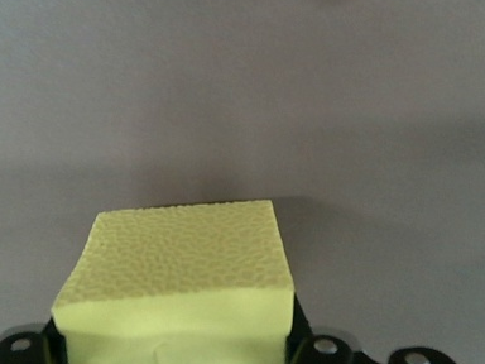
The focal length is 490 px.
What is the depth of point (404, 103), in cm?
18.1
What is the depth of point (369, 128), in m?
0.18
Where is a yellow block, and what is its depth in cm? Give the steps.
Pixel: (174, 305)
Endpoints: (53, 315), (292, 315)
Size in the image = 292 - 53 = 239 px
Actual size ≈ 5.7 cm
Distance = focal length · actual size / size in the image = 490 · 5.7 / 239 = 11.7 cm
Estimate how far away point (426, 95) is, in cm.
18.1
